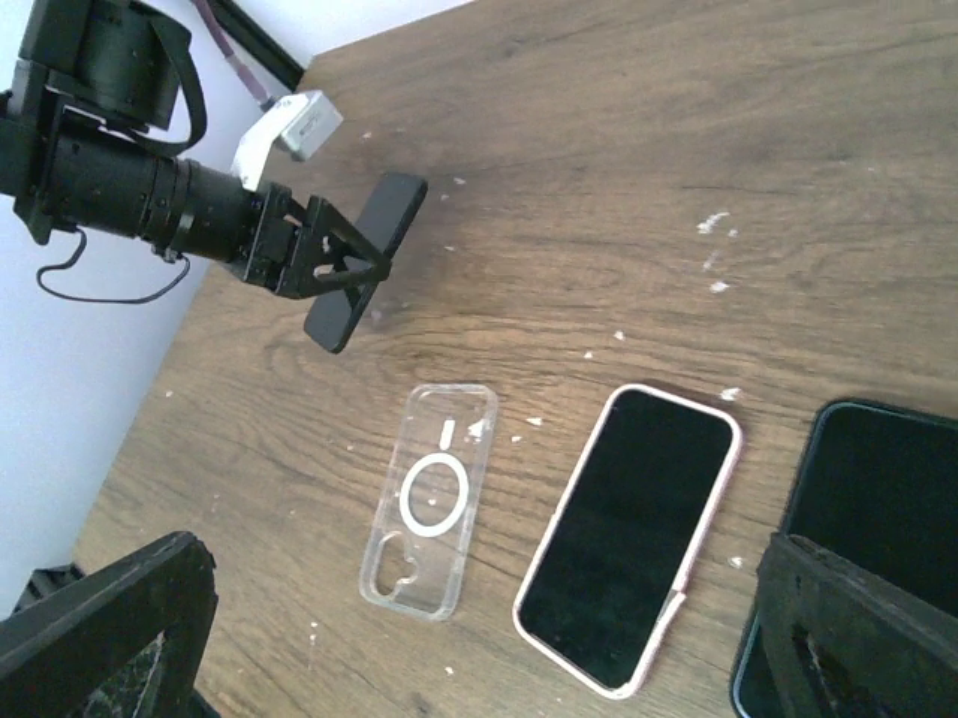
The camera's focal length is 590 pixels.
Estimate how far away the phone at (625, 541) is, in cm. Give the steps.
True size: about 15.2 cm
Opposite edges: (566, 670), (690, 401)
Size in the image = sqrt((690 - 566)^2 + (670 - 401)^2) = 296 px
Distance = focal length * true size / size in the image = 590 * 15.2 / 296 = 30.3 cm
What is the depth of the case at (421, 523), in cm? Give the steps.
True size: about 15.6 cm
Opposite edges: (403, 612), (452, 384)
Size in the image = sqrt((452 - 403)^2 + (612 - 384)^2) = 233 px
Distance = focal length * true size / size in the image = 590 * 15.6 / 233 = 39.5 cm
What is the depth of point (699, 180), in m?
0.373
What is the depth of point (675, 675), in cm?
27.4
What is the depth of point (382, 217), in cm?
45.5
